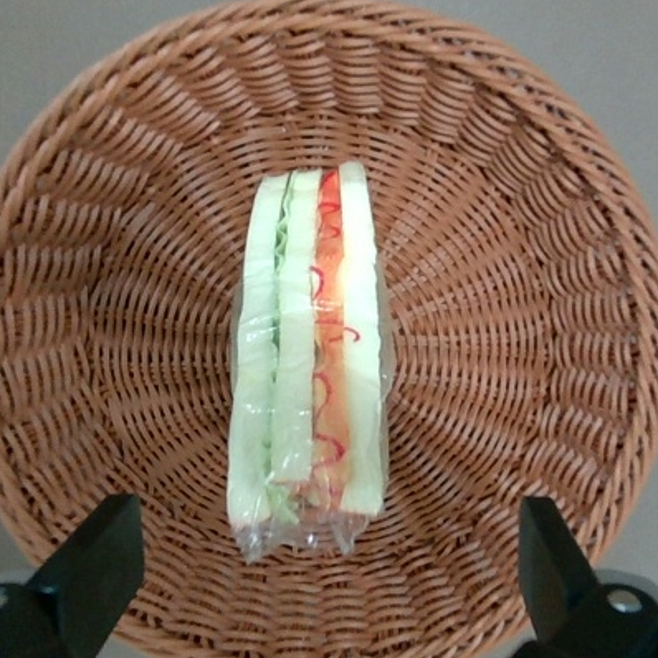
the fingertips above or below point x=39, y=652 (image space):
above
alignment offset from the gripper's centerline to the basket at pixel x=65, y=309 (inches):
5 to the left, then 1 up
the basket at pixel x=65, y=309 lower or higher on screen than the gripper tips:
higher
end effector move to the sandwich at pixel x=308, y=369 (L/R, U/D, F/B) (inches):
0 to the left, then 1 up, then 2 forward
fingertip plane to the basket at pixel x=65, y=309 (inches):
5
